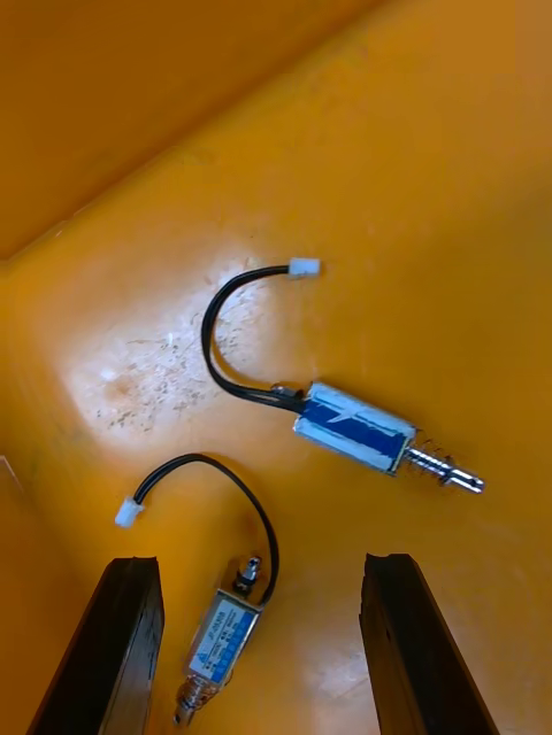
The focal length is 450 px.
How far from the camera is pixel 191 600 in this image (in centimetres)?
14.3

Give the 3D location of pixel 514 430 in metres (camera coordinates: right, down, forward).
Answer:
(0.070, 0.021, 0.126)

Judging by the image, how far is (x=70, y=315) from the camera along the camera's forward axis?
0.143 metres

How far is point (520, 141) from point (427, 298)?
0.048 meters

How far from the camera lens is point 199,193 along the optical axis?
5.30 inches

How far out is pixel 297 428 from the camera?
0.122 meters

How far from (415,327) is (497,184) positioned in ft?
0.147

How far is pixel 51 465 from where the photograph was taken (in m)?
0.147

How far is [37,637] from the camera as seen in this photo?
133 millimetres

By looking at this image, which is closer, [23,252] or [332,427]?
[332,427]

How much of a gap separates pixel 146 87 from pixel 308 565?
0.466ft

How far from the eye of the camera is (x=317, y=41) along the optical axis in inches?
4.98

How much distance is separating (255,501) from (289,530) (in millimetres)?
13

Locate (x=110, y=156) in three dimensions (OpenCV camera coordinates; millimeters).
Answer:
(-44, -58, 129)

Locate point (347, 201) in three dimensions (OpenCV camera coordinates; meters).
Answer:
(0.024, -0.044, 0.129)

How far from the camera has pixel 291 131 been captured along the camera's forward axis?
13.0 cm

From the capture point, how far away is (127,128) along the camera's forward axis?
0.124 meters

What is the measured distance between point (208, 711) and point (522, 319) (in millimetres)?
156

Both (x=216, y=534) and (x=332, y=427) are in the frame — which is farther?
(x=216, y=534)

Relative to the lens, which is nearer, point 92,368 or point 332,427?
point 332,427

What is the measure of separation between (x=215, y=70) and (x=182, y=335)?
0.074 metres
